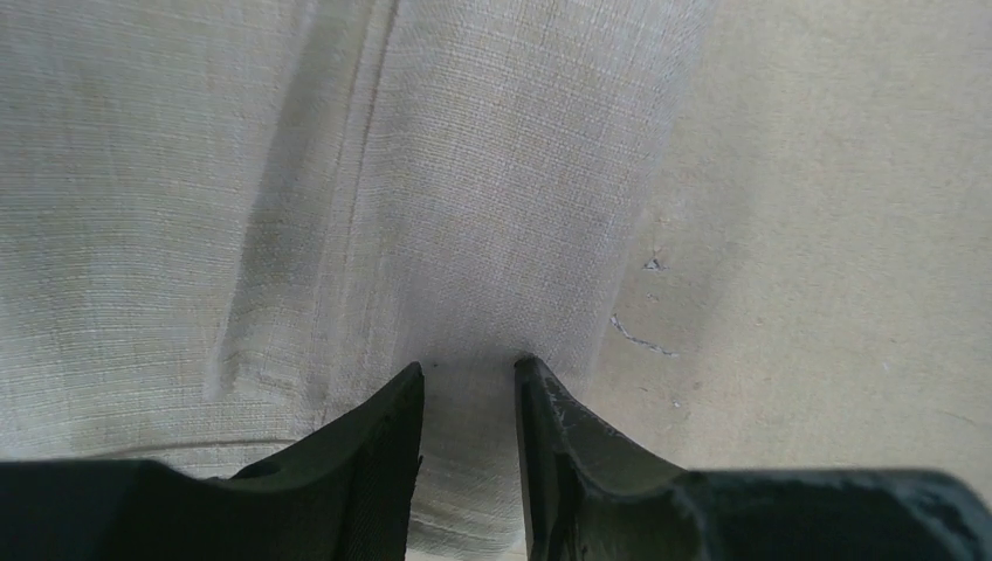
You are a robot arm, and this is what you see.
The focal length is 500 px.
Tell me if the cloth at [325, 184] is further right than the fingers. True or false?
false

